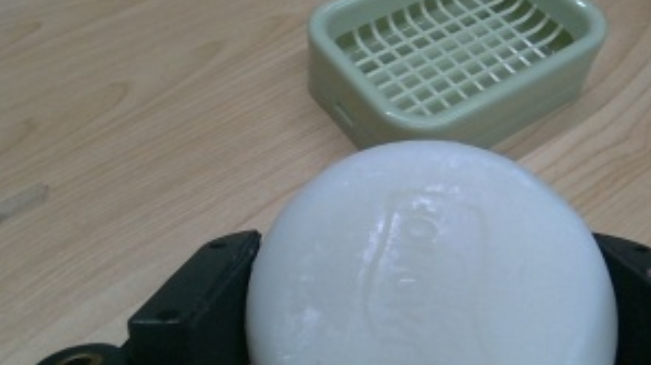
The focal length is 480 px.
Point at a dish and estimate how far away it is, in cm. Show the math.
Pixel: (458, 53)
Endpoints: (308, 61), (594, 56)
Size in the image = sqrt((594 - 308)^2 + (61 - 56)^2) = 286 px
Physical size ≈ 12.5 cm
Depth = focal length * physical size / size in the image = 480 * 12.5 / 286 = 21.0 cm
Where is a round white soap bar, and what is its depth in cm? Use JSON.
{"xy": [432, 311], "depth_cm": 7.3}
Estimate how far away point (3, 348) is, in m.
0.162
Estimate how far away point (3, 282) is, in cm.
17.2
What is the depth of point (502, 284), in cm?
7.5
